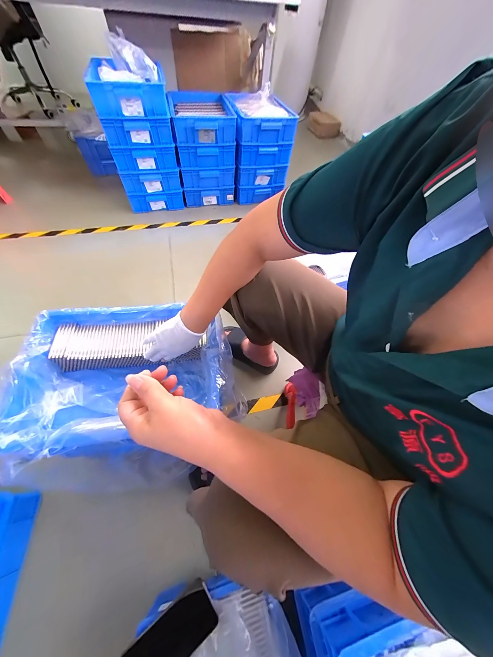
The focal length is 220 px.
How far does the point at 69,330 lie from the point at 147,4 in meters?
1.331

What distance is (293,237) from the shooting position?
0.302 meters

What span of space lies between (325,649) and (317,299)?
57.3 cm

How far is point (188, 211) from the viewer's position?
129.7 cm

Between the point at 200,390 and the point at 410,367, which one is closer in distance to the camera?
the point at 410,367

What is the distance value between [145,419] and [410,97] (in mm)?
2444

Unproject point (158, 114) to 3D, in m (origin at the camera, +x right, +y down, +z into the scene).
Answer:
(-0.377, -0.914, 0.944)

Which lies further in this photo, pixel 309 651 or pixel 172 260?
pixel 172 260

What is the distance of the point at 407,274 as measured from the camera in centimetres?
17.9

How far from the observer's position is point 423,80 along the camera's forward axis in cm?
145.2

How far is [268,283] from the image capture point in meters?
0.434

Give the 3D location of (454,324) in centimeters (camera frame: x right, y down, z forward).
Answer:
(16.2, -0.3, 17.2)

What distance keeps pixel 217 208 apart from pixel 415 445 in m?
1.437

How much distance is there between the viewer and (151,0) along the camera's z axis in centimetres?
87.8

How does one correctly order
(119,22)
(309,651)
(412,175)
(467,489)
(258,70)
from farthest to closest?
(258,70) > (119,22) > (309,651) > (412,175) > (467,489)

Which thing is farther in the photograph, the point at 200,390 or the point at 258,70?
the point at 258,70

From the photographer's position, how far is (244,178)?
48.84 inches

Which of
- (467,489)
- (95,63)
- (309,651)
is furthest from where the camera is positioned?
(95,63)

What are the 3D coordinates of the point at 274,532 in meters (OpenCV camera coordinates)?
(0.030, 0.215, 0.233)

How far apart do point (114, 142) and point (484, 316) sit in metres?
1.351

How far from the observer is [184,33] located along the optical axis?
1296 millimetres

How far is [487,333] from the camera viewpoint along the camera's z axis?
15.1 cm

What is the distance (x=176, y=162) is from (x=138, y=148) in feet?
0.549
